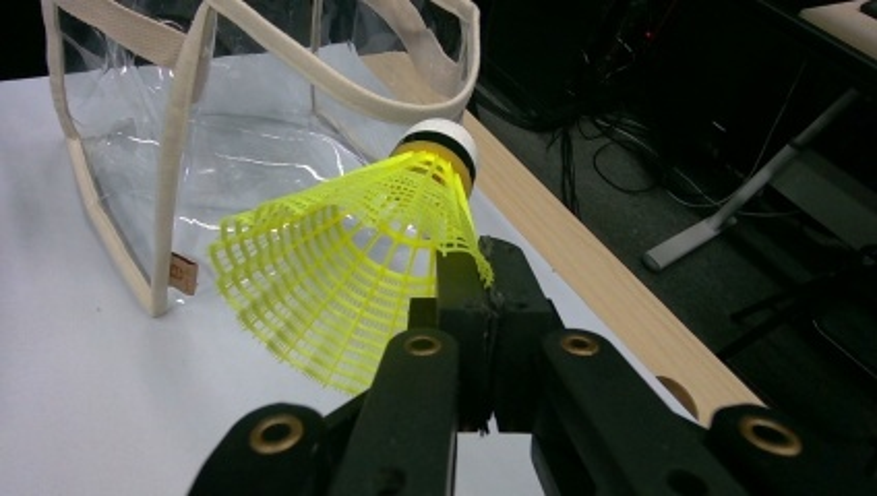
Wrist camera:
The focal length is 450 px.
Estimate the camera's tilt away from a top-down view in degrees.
43
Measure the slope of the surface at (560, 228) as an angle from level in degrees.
0
